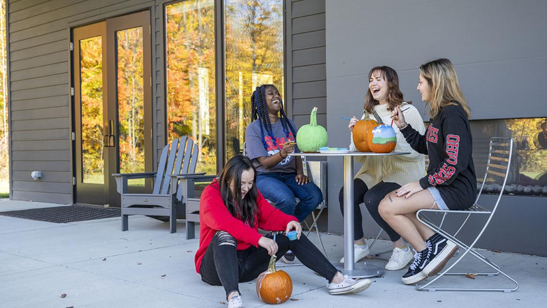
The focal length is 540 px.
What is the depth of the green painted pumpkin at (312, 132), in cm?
321.9
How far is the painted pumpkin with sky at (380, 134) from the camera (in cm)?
291.8
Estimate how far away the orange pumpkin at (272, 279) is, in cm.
259.2
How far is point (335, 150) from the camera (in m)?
3.080
